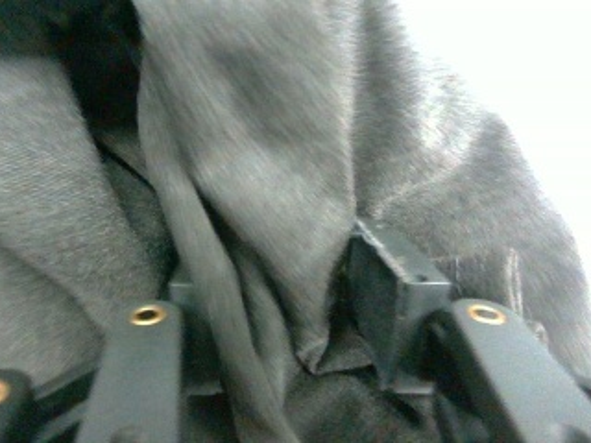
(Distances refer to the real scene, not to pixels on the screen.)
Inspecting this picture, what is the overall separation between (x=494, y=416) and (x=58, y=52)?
0.115m

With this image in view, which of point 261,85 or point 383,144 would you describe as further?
point 383,144

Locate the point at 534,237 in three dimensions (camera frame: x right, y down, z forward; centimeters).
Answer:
(6.6, 0.4, 11.7)

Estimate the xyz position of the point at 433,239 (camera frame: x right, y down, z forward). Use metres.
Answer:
(0.036, 0.005, 0.111)

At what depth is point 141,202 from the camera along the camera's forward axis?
3.97 inches

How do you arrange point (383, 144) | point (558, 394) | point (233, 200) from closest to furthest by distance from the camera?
point (558, 394) < point (233, 200) < point (383, 144)

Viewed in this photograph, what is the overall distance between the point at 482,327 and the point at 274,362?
0.044 m

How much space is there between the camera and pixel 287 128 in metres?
0.088

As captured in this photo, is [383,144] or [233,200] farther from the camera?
[383,144]

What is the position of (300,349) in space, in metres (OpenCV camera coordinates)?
(0.001, 0.031, 0.097)

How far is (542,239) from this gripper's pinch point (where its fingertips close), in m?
0.069

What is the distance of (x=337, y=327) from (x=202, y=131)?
6.0 centimetres

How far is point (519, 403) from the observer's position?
2.14 inches

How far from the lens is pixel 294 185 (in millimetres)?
89

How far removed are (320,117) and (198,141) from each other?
0.089ft

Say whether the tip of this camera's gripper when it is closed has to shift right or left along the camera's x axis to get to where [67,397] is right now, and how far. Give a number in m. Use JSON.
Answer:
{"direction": "left", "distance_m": 0.036}

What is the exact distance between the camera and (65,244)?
8.7 centimetres

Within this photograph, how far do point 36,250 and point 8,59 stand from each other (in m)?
0.049

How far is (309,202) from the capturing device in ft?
0.296

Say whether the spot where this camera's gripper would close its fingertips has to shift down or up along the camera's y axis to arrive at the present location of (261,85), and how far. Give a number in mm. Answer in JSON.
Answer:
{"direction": "up", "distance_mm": 35}

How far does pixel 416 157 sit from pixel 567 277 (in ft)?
0.188

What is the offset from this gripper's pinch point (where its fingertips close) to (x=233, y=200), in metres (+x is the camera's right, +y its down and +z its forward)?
(-0.013, -0.011, -0.030)

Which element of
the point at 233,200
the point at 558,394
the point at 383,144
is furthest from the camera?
the point at 383,144

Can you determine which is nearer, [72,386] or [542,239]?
[72,386]

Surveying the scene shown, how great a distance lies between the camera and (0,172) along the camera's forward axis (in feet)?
0.279

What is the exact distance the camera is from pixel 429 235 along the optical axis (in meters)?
0.111

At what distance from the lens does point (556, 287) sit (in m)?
0.120
